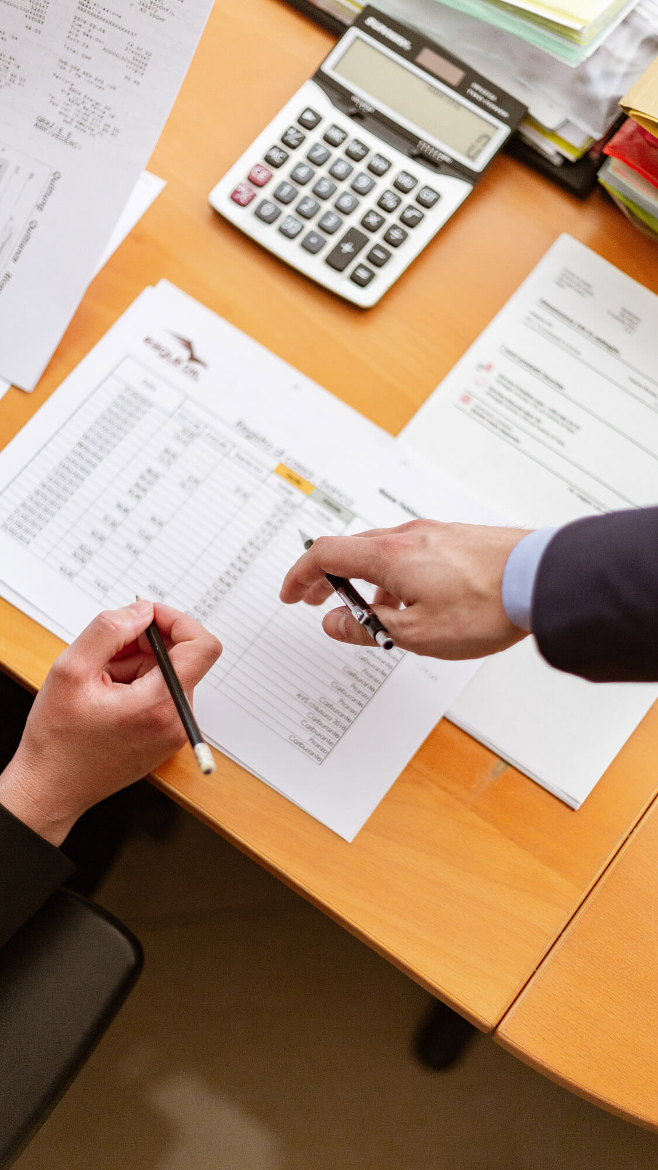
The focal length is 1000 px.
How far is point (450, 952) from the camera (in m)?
0.604
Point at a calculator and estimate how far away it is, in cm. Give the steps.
Location: (367, 158)
Opposite edges: (273, 251), (465, 64)
Apparent size = sqrt((465 - 273)^2 + (251 - 64)^2) = 268 px
Real size ≈ 18.5 cm
Depth = focal length * real size / apparent size = 1000 * 18.5 / 268 = 69.0 cm
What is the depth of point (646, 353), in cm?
70.5
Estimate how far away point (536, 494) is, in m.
0.675
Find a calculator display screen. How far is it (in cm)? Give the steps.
Location: (414, 98)
Opposite edges: (343, 52), (486, 145)
Apparent size = sqrt((486 - 343)^2 + (145 - 52)^2) = 171 px
Real size ≈ 11.9 cm
Depth = focal length * real size / apparent size = 1000 * 11.9 / 171 = 69.6 cm
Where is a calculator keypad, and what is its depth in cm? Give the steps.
Location: (343, 194)
Opposite edges: (254, 161), (406, 234)
Apparent size = sqrt((406 - 254)^2 + (234 - 161)^2) = 169 px
Real size ≈ 11.5 cm
Depth = focal length * real size / apparent size = 1000 * 11.5 / 169 = 68.0 cm
